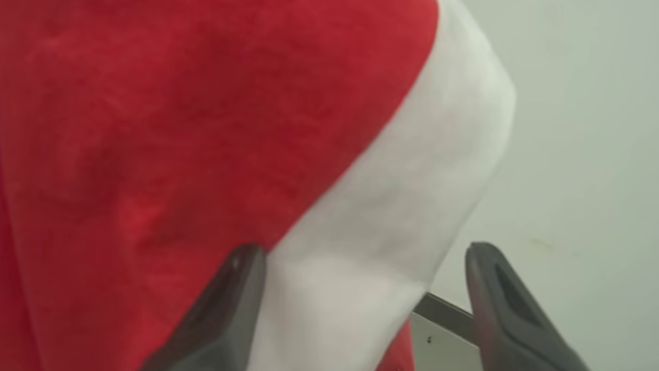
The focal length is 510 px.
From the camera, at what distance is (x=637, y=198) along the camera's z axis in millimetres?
488

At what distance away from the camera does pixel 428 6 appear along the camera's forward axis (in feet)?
0.345

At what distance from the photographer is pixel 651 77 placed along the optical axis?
17.53 inches

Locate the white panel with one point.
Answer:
[364,248]

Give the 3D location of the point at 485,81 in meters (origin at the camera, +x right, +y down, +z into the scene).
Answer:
(0.034, -0.023, 0.111)

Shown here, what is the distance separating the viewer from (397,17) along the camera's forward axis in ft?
0.337

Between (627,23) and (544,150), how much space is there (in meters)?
0.151

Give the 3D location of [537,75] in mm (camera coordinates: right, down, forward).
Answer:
(218, -117, 529)

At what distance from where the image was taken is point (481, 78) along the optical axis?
110 millimetres

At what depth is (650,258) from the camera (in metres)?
0.497

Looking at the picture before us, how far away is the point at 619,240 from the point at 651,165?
0.093 meters

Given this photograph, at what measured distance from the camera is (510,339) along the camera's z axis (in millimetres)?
82

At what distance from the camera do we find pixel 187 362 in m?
0.081
